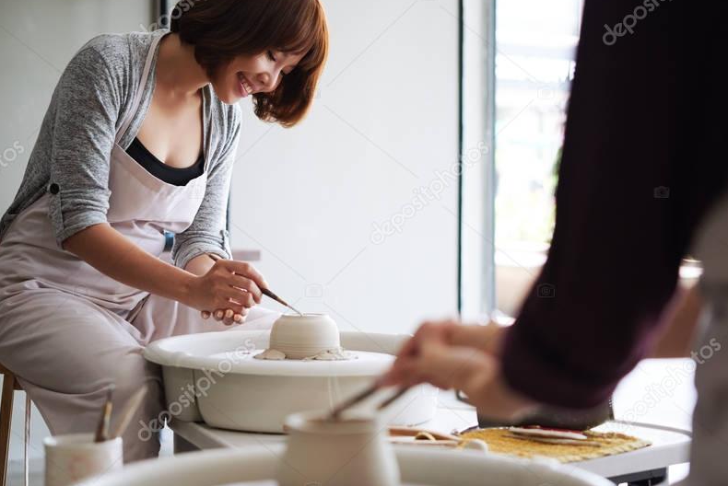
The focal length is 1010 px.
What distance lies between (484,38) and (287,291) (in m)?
1.42

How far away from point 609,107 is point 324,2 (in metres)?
3.32

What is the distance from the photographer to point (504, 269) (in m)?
4.45

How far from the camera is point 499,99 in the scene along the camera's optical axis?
4292 millimetres

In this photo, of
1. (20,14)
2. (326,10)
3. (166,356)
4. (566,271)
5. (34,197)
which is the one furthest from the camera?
(326,10)

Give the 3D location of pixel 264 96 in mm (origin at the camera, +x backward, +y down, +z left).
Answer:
(-2187, -318, 216)

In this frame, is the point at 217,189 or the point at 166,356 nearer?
the point at 166,356

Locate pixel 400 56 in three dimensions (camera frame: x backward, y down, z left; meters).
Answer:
(-4.05, -0.75, -0.15)

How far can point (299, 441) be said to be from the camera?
763 mm

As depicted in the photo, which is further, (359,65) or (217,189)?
(359,65)

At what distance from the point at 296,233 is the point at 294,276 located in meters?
0.16

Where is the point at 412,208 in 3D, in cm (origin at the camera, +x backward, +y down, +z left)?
(-412, -14, -20)

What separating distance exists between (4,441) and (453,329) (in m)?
1.57

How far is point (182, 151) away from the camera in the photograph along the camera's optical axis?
2020 mm

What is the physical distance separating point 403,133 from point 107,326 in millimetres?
2470

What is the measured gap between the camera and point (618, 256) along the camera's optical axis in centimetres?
61

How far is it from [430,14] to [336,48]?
0.50m

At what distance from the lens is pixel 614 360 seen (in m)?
0.62

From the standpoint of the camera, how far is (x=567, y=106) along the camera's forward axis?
0.66 meters

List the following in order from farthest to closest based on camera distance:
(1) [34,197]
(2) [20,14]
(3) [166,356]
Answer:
(2) [20,14] → (1) [34,197] → (3) [166,356]

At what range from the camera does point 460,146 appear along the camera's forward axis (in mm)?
4259

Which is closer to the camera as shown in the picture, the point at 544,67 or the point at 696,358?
the point at 696,358

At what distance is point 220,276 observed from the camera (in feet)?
5.69
